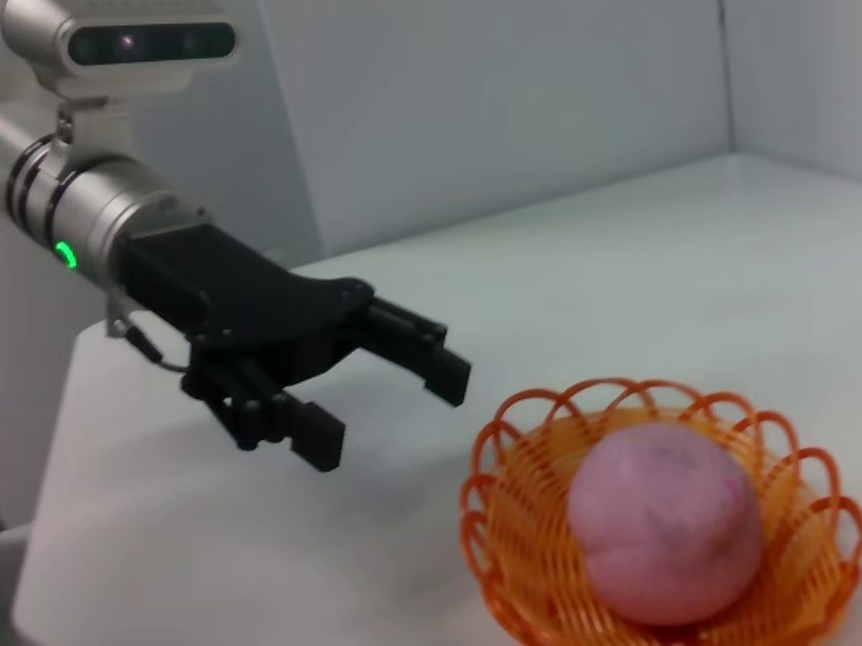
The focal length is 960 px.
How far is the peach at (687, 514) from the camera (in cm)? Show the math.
True size ≈ 5.9 cm
Edges: (583, 555), (753, 489)
Size in pixels = √((753 - 583)² + (555 - 489)²) = 182 px
Depth = focal length · true size / size in pixels = 960 · 5.9 / 182 = 31.1 cm
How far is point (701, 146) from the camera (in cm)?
88.9
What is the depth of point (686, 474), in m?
0.306
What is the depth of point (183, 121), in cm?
100.3
